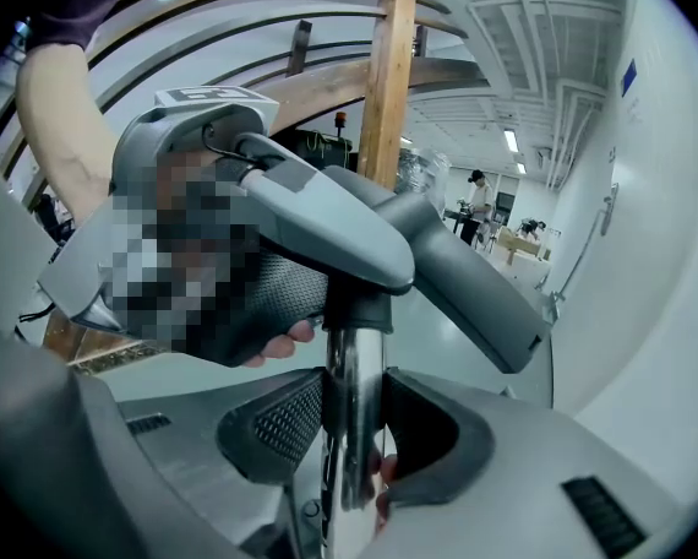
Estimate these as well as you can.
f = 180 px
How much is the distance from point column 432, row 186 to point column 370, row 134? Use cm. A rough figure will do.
78 cm
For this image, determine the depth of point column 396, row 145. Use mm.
795 mm
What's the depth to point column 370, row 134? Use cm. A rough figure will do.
77 cm
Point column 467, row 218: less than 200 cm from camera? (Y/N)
N
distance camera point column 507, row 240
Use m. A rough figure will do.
5.16 m
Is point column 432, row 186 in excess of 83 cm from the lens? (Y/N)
Y
